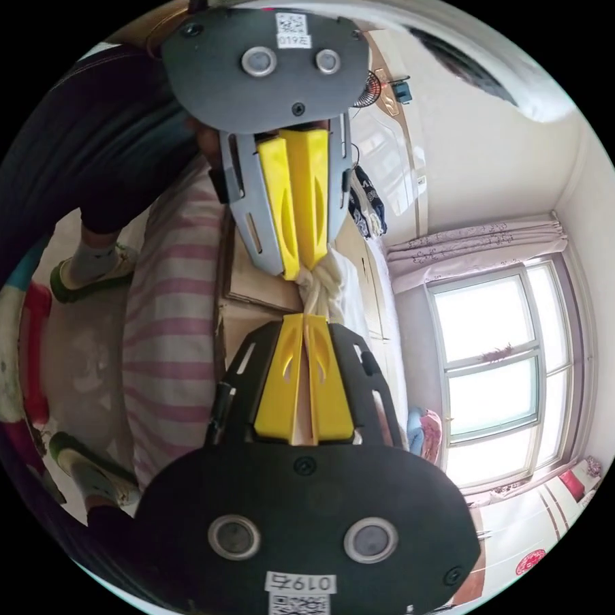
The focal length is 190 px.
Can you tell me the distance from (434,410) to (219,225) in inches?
116.65

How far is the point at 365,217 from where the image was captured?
108.0cm

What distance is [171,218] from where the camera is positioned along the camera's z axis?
23.4 cm

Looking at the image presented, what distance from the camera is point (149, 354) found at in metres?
0.182

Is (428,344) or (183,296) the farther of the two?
(428,344)

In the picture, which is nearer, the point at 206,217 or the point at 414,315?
the point at 206,217

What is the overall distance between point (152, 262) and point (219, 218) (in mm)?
128

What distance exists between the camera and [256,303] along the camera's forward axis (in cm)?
20.7

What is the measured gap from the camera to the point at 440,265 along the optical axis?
2215mm

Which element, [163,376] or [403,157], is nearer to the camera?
[163,376]

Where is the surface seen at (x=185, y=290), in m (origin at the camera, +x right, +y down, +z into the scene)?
(-0.135, -0.020, 0.187)

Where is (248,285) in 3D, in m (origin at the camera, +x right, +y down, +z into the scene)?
(-0.063, -0.024, 0.199)

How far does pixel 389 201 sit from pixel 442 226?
108.2 centimetres

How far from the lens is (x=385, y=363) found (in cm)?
85.9

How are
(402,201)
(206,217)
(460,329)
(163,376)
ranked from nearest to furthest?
(163,376) → (206,217) → (402,201) → (460,329)

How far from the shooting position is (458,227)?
7.237 ft

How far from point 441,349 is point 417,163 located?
7.614 ft

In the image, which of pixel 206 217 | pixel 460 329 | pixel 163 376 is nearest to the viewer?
pixel 163 376

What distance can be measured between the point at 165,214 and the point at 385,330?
3.593 feet

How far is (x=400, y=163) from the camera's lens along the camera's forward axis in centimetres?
137.0

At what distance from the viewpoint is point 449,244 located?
215.6 centimetres

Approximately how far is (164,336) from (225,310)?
79 millimetres

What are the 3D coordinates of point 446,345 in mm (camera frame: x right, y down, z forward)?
(2074, 539, 2391)
